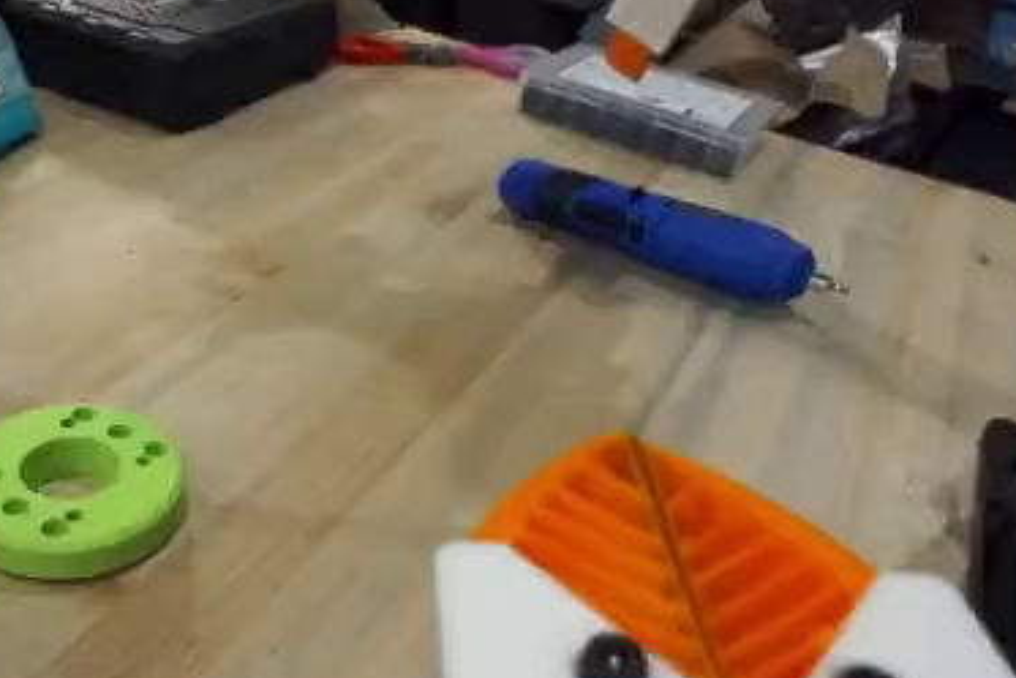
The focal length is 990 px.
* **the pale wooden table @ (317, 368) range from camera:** 50.1 centimeters.
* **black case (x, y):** (181, 36)
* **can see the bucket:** False.
